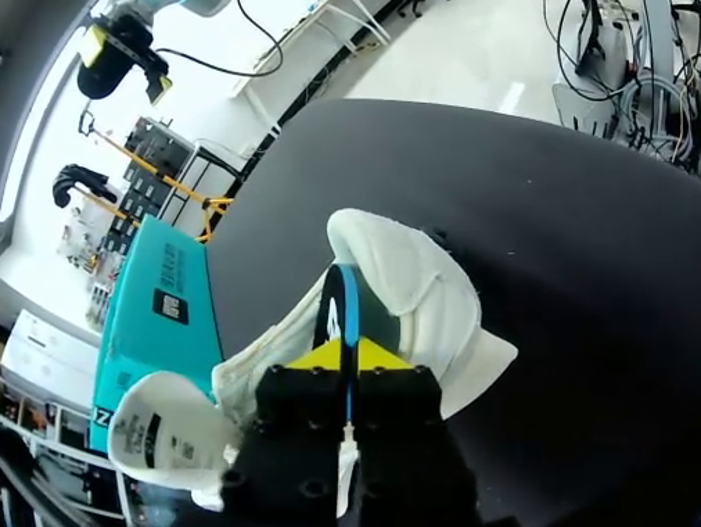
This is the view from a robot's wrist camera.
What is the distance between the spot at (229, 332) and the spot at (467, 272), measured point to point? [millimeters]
322
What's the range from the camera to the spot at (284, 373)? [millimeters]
82
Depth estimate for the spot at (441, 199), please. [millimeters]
226
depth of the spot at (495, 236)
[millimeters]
182
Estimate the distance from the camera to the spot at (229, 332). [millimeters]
374
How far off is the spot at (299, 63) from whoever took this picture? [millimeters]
2528
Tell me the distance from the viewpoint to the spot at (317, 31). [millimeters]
2382
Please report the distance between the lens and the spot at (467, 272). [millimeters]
188
